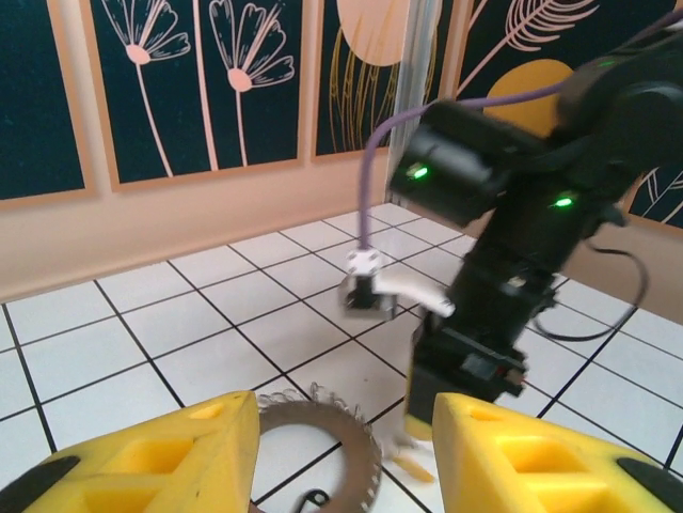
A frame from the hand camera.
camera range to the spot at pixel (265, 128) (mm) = 705
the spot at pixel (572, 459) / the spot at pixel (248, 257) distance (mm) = 620
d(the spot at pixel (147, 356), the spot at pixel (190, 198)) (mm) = 296
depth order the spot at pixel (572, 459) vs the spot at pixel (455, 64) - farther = spot at pixel (455, 64)
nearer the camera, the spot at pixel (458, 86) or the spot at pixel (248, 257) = spot at pixel (248, 257)
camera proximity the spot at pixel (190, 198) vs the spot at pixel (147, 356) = spot at pixel (147, 356)
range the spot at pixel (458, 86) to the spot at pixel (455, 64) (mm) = 40
